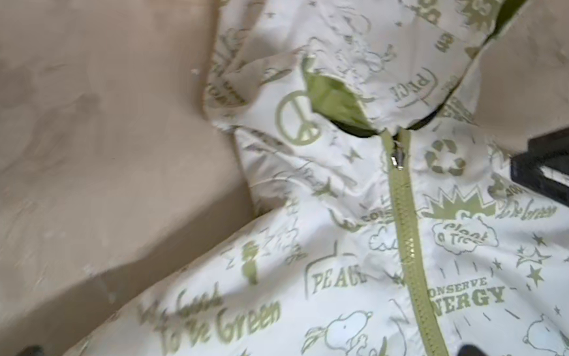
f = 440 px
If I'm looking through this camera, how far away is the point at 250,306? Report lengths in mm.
That's 249 mm.

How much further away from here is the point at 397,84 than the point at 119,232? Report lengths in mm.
Roughly 96 mm.

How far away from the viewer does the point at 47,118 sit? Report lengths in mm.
It's about 268 mm away.

